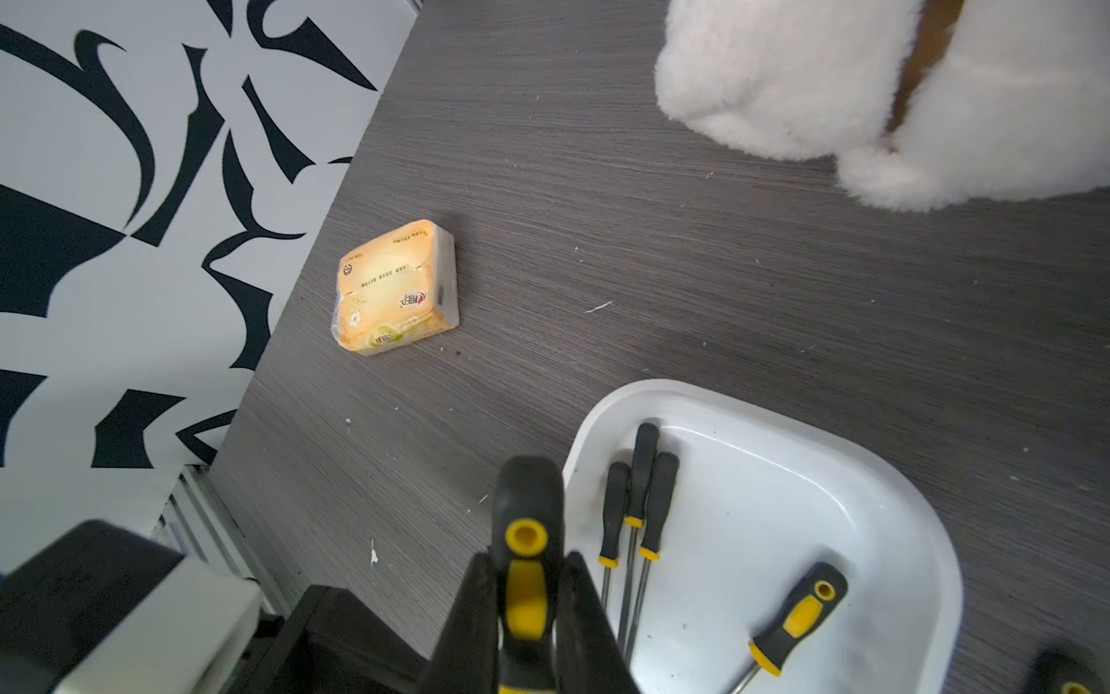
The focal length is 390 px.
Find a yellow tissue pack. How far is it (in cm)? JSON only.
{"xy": [395, 287], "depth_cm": 37.3}
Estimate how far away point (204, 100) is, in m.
0.45
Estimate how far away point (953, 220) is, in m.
0.22
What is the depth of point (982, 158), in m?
0.18
